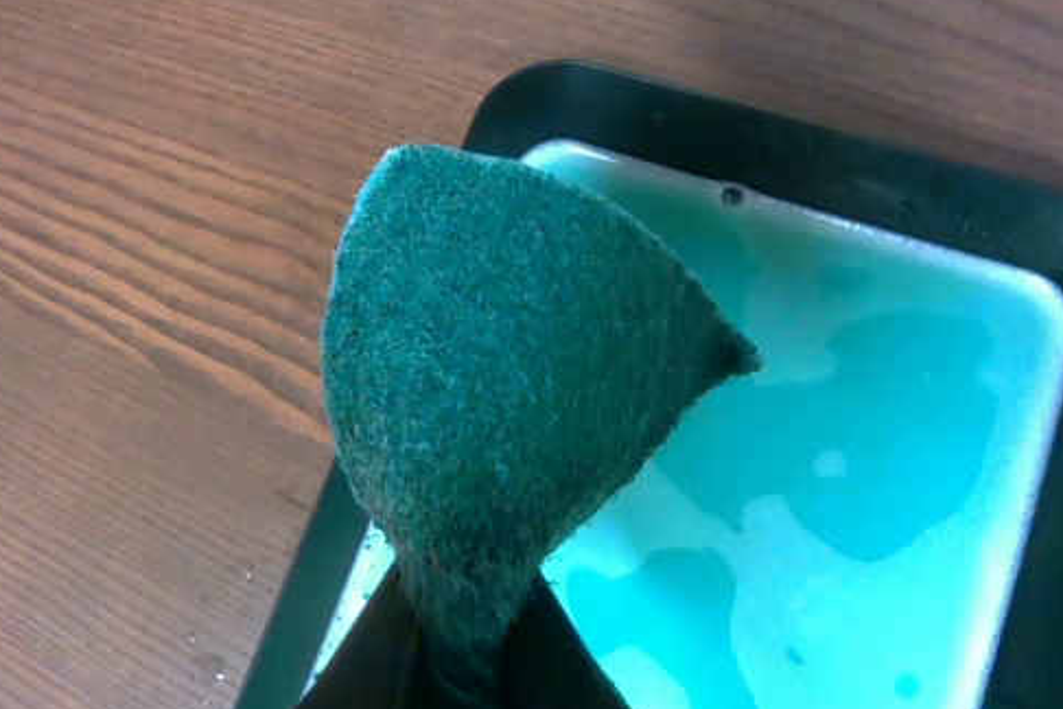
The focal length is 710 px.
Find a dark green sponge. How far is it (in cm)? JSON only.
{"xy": [528, 335], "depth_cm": 7.6}
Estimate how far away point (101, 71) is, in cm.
27.9
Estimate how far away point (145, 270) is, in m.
0.258
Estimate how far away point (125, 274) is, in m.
0.259
